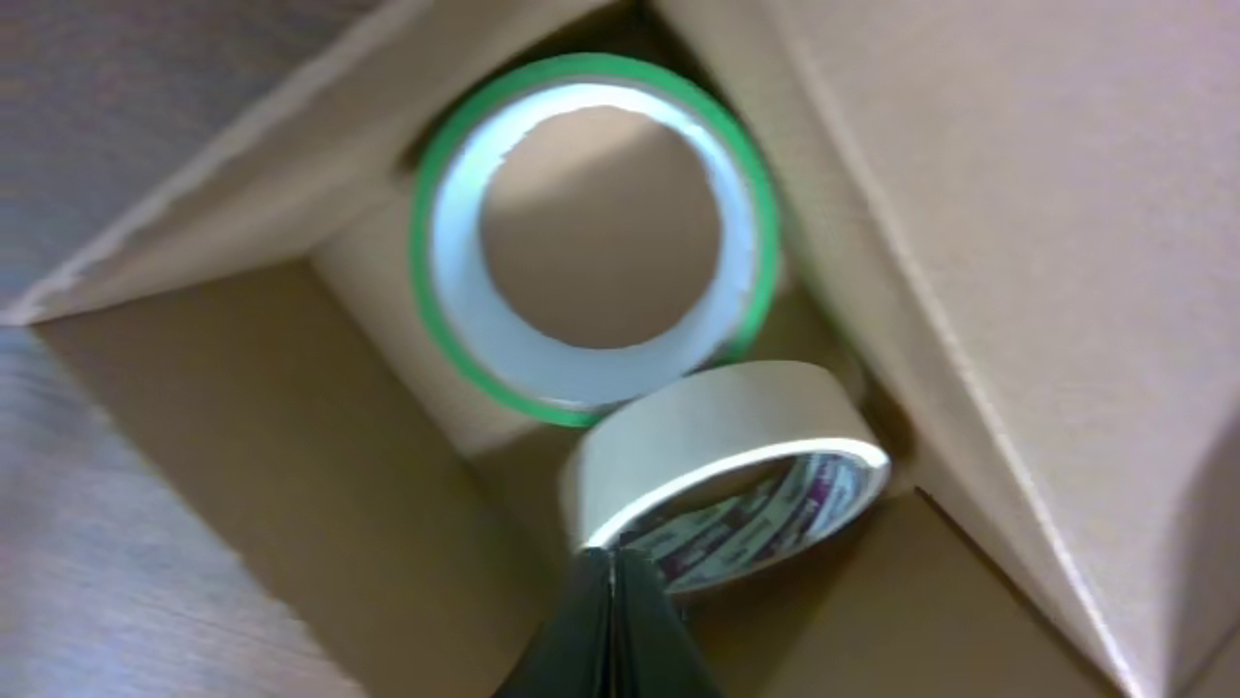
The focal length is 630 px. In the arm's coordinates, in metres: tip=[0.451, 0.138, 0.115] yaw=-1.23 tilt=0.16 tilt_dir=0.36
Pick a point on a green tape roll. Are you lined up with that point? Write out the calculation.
Green tape roll: at (574, 76)
Going straight down, the gripper lands at: (617, 360)
Error right in the picture ~ -0.010 m
Error up in the picture ~ 0.082 m
Picture right, in the arm's axes = (cos(yaw), sin(yaw)) = (cos(-1.23), sin(-1.23)) = (0.334, -0.942)
Picture up, in the arm's axes = (-sin(yaw), cos(yaw)) = (0.942, 0.334)
Move = error right * picture right + error up * picture up = -0.010 * (0.334, -0.942) + 0.082 * (0.942, 0.334) = (0.074, 0.037) m
New position = tip + move = (0.451, 0.138) + (0.074, 0.037) = (0.525, 0.175) m
Distance to move = sqrt(0.074**2 + 0.037**2) = 0.083 m
Lined up (within 0.02 m)? 0.083 >= 0.02, so no
